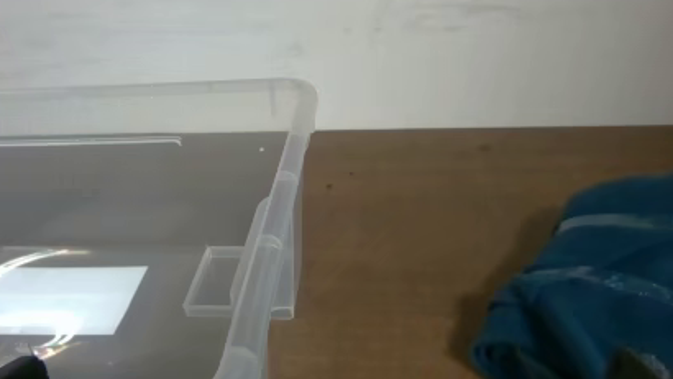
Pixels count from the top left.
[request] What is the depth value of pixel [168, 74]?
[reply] 602 millimeters
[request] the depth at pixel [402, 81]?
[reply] 596 millimeters
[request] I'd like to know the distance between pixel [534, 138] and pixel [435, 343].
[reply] 335 millimeters
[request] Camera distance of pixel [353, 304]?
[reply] 365 millimeters
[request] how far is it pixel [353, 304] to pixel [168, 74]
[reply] 378 millimeters
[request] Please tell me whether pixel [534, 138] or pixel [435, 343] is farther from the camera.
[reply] pixel [534, 138]
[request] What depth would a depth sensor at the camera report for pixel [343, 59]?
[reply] 587 millimeters
